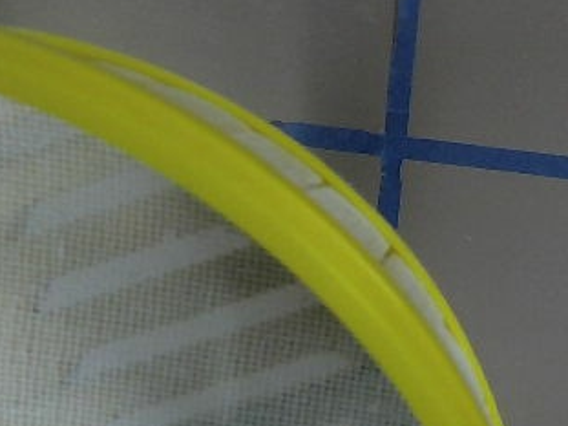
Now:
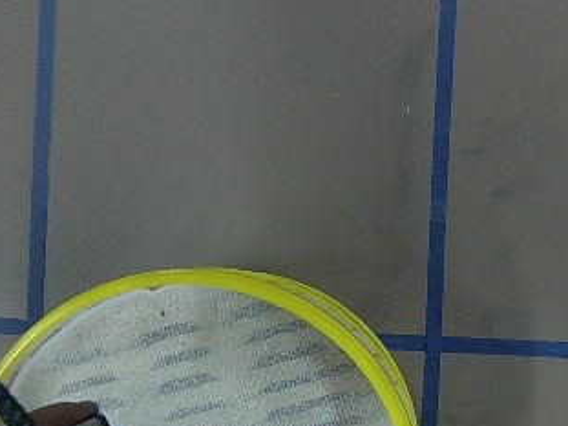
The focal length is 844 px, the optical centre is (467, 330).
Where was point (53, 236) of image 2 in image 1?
out of view
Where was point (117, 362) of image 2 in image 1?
out of view
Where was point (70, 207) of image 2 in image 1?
out of view
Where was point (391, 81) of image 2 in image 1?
out of view
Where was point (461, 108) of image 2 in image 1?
out of view
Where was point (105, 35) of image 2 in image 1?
out of view
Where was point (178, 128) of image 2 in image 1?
out of view
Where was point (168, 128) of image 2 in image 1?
out of view
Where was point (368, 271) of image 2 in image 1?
out of view
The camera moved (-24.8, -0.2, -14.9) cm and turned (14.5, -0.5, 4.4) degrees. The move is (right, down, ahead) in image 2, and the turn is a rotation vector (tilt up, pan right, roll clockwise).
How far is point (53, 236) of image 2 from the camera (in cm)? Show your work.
Match in image 1: out of view, so can't triangulate
Estimated depth ≈ 51.6 cm
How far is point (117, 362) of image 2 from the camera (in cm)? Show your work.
Match in image 1: out of view, so can't triangulate
Estimated depth ≈ 43.5 cm
